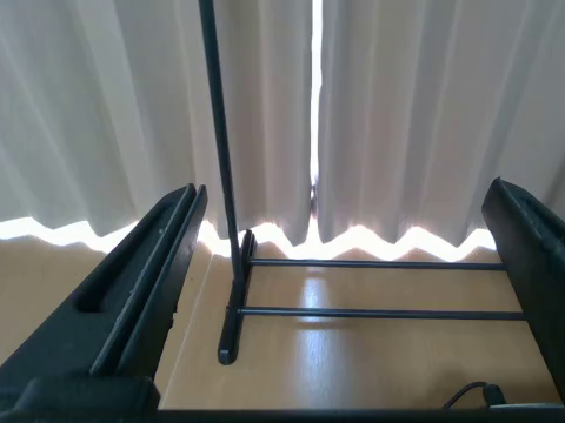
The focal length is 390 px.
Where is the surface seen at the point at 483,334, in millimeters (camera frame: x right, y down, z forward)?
(472, 289, 865)

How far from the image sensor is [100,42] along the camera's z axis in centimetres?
86.5

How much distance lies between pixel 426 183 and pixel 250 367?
0.632 metres

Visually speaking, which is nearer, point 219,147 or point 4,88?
point 219,147

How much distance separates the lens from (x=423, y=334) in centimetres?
87.6

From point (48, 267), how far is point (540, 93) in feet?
4.374

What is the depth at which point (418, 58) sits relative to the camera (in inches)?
30.46

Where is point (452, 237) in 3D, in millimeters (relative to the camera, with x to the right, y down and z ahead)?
(485, 75, 1059)

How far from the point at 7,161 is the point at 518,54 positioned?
127.5 centimetres

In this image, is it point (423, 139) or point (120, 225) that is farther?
point (120, 225)

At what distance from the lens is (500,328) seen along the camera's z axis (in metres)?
0.873

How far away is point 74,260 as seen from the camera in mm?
1139

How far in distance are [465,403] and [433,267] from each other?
1.229 feet

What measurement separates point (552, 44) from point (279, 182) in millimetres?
687

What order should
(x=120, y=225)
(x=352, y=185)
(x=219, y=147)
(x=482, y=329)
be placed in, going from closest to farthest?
1. (x=219, y=147)
2. (x=482, y=329)
3. (x=352, y=185)
4. (x=120, y=225)

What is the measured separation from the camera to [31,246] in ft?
3.915

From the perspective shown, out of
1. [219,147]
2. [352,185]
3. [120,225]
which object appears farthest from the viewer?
[120,225]

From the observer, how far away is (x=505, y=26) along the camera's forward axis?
0.725 meters

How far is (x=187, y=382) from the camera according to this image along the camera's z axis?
0.832 metres

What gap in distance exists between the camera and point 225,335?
87.6cm

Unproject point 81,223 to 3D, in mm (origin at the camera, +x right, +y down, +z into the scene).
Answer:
(-594, 37, 1209)

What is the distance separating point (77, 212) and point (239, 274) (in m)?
0.561

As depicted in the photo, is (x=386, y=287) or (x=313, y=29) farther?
(x=386, y=287)
